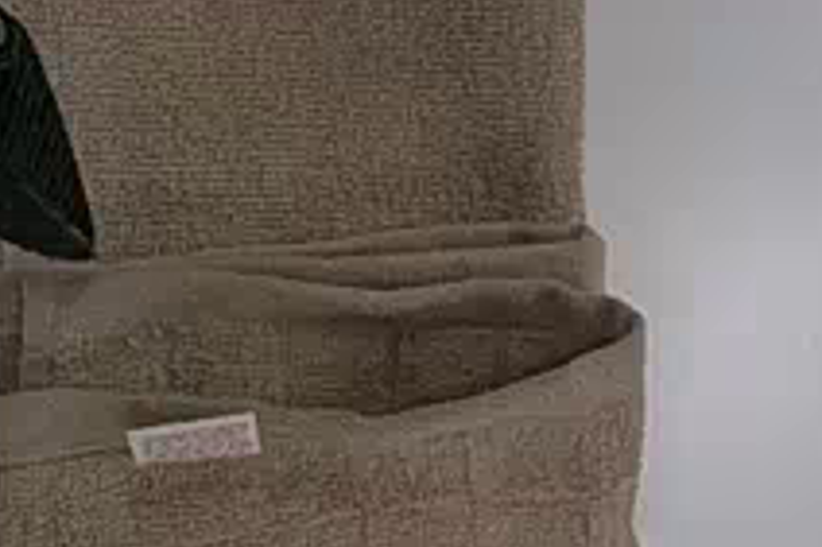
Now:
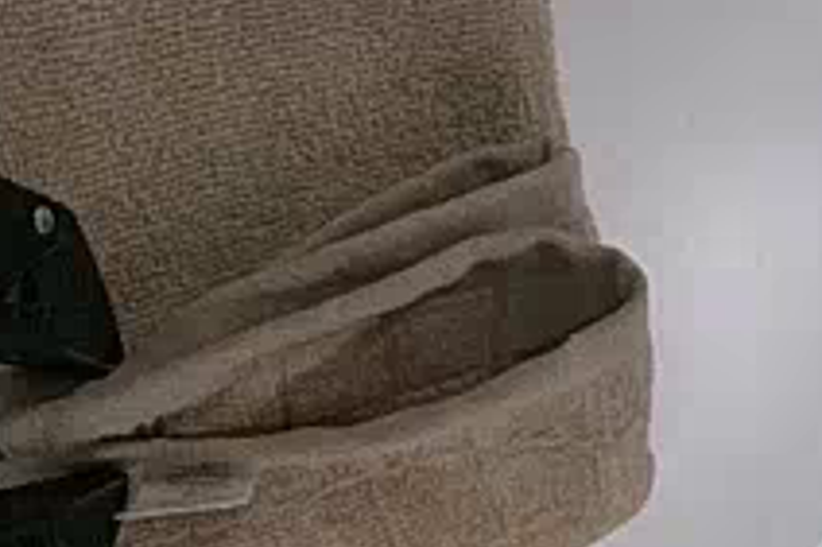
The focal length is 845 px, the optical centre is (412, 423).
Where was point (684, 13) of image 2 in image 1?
[709, 134]
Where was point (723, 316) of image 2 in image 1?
[788, 396]
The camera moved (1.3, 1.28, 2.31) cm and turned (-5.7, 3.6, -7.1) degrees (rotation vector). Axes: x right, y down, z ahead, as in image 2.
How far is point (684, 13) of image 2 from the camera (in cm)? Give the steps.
Same point in image 1: (709, 134)
Lens distortion: small
Without the rotation = (709, 134) rotated by (5.7, -3.6, 7.1) degrees = (699, 81)
Disparity in y = 81 - 13 = 68 px
Pixels from centre = 81 - 423 = -342 px
Depth = (focal length * move down - pixels from centre * move ahead) / disparity = (845 * 1.28 - (-342) * 2.31) / 68 = (1081.6 - (-790.02)) / 68 = 1871.62 / 68 = 27.5 cm
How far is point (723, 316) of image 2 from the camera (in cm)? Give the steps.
Same point in image 1: (788, 396)
Lens distortion: small
Without the rotation = (788, 396) rotated by (5.7, -3.6, 7.1) degrees = (734, 356)
Disparity in y = 356 - 316 = 40 px
Pixels from centre = 356 - 423 = -67 px
Depth = (focal length * move down - pixels from centre * move ahead) / disparity = (845 * 1.28 - (-67) * 2.31) / 40 = (1081.6 - (-154.77)) / 40 = 1236.37 / 40 = 30.9 cm
